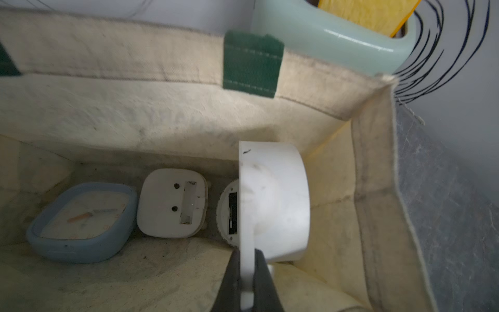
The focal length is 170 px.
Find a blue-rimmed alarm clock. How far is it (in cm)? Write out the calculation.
Pixel: (80, 231)
Edge pixels: (78, 262), (84, 183)
Size in pixels = √((84 − 78)² + (262 − 183)²) = 79 px
Real size ≈ 9.9 cm
Distance = focal length × real size / size in pixels = 170 × 9.9 / 79 = 21.3 cm
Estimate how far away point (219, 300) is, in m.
0.061
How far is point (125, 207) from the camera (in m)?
0.235
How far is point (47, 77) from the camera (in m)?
0.100
